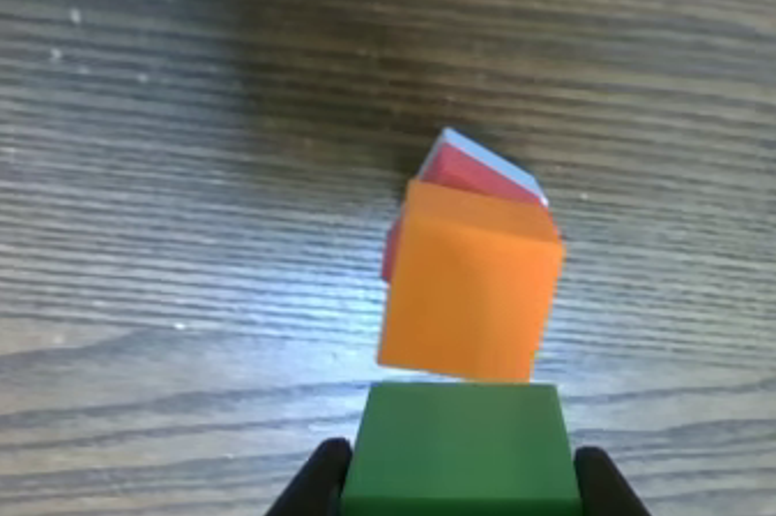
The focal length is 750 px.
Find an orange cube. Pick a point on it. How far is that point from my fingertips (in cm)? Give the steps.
Where the fingertips would meet: pixel (460, 480), depth: about 9.8 cm
Orange cube: pixel (480, 263), depth: about 12.2 cm
Forward = object depth - fingertip depth = 12.2 - 9.8 = 2.4 cm
Right of the fingertips: about 0.3 cm
Down from the fingertips: about -2.8 cm
Straight-line distance = sqrt(forward^2 + right^2 + down^2) = sqrt(2.4^2 + 0.3^2 + (-2.8)^2) = 3.7 cm
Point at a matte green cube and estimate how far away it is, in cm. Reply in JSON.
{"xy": [463, 487], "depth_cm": 8.4}
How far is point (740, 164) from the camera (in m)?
0.19
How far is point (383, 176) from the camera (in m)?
0.19
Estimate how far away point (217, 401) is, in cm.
20.9
